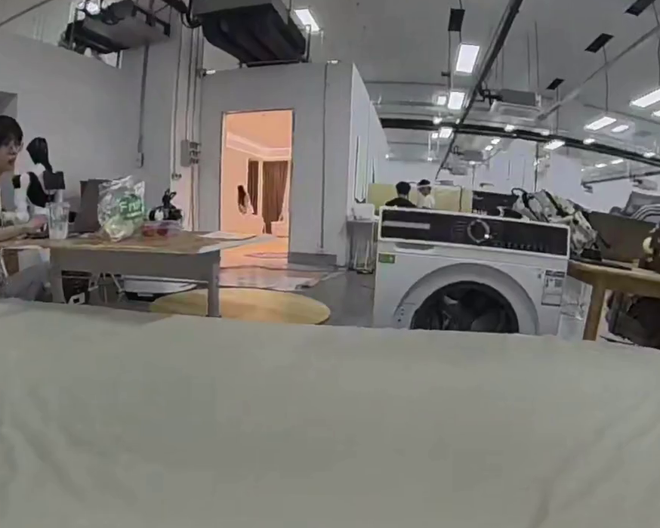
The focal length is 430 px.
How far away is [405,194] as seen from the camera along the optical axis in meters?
6.091

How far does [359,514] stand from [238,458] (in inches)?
5.74

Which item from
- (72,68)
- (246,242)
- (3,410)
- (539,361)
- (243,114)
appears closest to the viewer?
(3,410)

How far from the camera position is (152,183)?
231.56 inches

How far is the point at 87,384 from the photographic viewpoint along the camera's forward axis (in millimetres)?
557

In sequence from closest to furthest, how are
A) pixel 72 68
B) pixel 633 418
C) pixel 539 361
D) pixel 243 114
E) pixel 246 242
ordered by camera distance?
pixel 633 418 → pixel 539 361 → pixel 246 242 → pixel 72 68 → pixel 243 114

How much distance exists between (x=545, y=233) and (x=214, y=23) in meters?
5.165

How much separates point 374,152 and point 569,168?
11.724ft

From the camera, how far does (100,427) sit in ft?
1.425

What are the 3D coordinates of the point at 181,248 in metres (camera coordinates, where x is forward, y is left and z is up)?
(1.111, 0.394, 0.052)

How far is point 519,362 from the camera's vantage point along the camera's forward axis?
0.744 metres

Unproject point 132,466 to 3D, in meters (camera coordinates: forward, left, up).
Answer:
(0.363, 0.199, -0.192)

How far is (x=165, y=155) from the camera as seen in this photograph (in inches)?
230.42

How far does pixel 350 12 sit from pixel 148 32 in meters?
3.526

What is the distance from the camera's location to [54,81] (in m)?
4.478

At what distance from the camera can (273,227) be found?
672.8 cm

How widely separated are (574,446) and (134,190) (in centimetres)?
129.0

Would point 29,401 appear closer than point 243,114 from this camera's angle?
Yes

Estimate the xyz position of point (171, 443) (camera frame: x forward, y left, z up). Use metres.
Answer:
(0.416, 0.175, -0.188)

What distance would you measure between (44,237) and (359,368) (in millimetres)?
1317

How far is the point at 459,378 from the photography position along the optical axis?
65.7 cm

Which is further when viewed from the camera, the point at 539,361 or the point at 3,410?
the point at 539,361
